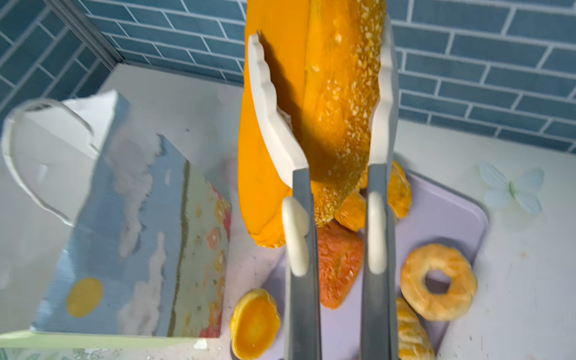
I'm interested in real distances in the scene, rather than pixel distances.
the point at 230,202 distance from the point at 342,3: 48 centimetres.
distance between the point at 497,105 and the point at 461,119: 6 centimetres.
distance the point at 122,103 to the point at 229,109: 35 centimetres.
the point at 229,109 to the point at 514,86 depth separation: 26 centimetres.
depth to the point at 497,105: 44 centimetres.
